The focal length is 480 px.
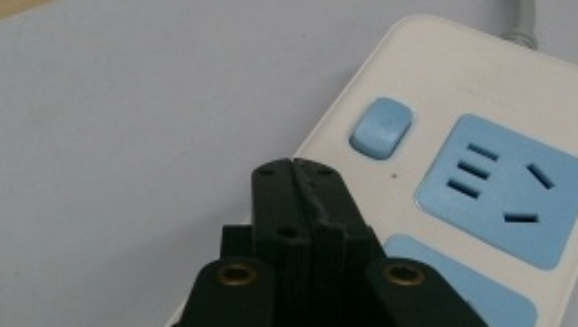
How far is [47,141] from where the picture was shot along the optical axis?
0.17 m

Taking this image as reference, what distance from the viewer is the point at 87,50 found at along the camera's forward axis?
0.19 meters

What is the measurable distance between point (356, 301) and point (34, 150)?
0.441 ft

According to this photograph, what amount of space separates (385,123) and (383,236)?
32mm

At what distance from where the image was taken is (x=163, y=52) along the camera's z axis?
188mm

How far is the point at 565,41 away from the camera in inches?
7.37

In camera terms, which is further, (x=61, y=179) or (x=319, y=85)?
(x=319, y=85)

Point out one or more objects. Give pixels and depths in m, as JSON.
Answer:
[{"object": "power strip", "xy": [499, 107], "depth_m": 0.132}, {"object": "blue switch", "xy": [383, 127], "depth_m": 0.127}]

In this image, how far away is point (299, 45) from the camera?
0.621 ft

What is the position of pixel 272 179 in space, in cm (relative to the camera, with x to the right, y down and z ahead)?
(-0.4, 0.3, 9.9)

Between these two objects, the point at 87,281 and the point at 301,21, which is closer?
the point at 87,281

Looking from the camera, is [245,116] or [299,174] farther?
[245,116]

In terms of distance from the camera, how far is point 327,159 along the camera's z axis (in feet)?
0.41

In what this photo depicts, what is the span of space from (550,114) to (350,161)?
0.179 ft

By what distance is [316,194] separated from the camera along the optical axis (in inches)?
3.62

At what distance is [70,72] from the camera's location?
0.18m

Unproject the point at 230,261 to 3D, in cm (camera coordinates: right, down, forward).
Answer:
(-0.9, 1.5, 7.5)

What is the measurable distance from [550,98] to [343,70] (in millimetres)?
71
